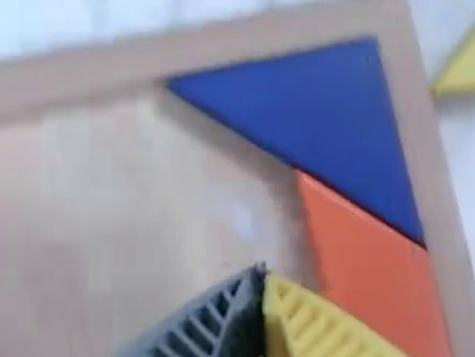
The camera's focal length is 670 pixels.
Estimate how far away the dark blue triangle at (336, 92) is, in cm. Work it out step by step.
Actual span ≈ 3.1 cm
Edges: (293, 166), (370, 36)
Span in the image = √((370 − 293)² + (166 − 36)²) = 151 px
Distance from the camera = focal length × actual span / span in the image = 670 × 3.1 / 151 = 13.8 cm
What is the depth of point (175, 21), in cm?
14.0
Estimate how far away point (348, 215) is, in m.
0.135
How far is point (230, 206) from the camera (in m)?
0.141
